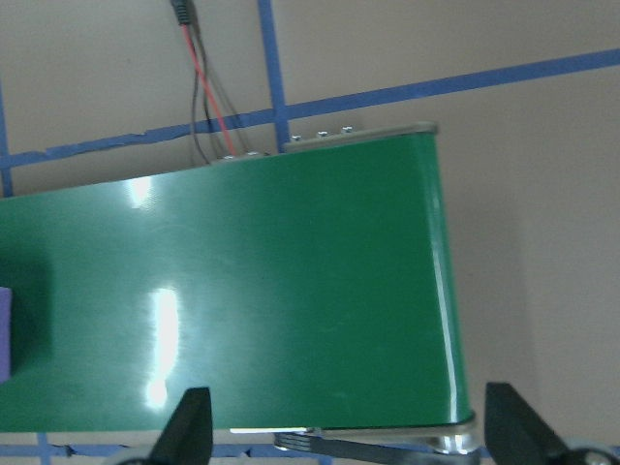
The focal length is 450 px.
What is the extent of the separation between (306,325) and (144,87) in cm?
22.1

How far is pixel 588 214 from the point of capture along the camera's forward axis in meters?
0.275

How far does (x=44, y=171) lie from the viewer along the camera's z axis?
1.169ft

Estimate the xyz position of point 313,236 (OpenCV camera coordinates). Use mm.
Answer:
(0, 3, 242)

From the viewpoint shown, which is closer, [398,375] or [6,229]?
[398,375]

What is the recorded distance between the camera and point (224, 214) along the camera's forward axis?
0.253m

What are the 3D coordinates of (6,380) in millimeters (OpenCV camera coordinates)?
(-196, 95, 284)

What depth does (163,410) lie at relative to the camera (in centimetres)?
26.3

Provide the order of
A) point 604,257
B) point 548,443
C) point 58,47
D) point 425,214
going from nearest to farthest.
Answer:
point 548,443, point 425,214, point 604,257, point 58,47

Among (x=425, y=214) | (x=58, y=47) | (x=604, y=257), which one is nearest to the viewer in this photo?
(x=425, y=214)

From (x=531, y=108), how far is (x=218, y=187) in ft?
0.653

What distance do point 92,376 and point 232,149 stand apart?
173mm

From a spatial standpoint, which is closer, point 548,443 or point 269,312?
point 548,443

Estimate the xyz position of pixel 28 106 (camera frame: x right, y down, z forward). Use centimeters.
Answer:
(-22.8, -10.1, 35.7)

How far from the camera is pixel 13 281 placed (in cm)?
28.3

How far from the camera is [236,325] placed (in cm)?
25.3

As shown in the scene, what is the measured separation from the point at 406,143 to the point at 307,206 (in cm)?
6.1

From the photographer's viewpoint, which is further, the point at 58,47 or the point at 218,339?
the point at 58,47

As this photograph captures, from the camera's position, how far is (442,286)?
0.230 m

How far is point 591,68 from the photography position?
0.894ft

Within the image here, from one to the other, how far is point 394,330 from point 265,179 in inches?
4.19

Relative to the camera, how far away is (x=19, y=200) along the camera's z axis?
27.9 centimetres

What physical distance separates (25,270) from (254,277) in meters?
0.151
